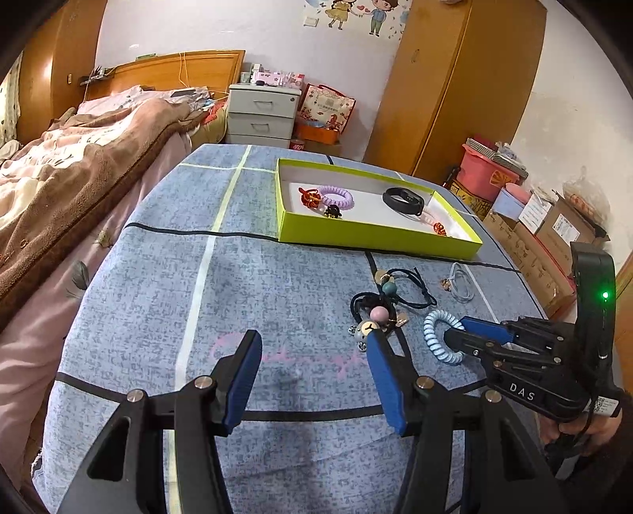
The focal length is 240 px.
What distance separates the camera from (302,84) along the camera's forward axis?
123.2cm

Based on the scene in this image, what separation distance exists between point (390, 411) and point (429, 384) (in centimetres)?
1.7

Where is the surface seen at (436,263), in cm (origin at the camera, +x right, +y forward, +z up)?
(15.0, 26.8, 1.1)

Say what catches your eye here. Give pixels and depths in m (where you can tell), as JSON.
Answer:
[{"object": "light blue spiral hair tie", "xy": [431, 320]}, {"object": "green box", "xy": [376, 233], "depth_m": 0.236}, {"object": "brown blanket", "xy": [79, 166]}, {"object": "pink tub", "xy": [487, 174], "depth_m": 0.853}]

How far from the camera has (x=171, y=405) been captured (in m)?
0.07

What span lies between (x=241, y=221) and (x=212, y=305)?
108mm

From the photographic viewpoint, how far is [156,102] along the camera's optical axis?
2.057 ft

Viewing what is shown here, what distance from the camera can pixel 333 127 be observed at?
145.5cm

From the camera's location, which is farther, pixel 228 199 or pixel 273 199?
pixel 273 199

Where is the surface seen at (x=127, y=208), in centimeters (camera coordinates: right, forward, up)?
(-41.5, 41.6, 14.3)

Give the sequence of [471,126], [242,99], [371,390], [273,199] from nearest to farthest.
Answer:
[371,390] < [273,199] < [471,126] < [242,99]

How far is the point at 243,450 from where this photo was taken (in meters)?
0.10

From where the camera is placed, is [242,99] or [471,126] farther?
[242,99]

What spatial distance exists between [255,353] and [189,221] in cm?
17.7

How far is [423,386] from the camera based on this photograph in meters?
0.07

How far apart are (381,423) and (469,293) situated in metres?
0.20

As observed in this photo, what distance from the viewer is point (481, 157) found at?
820 millimetres

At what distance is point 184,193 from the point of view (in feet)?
0.84
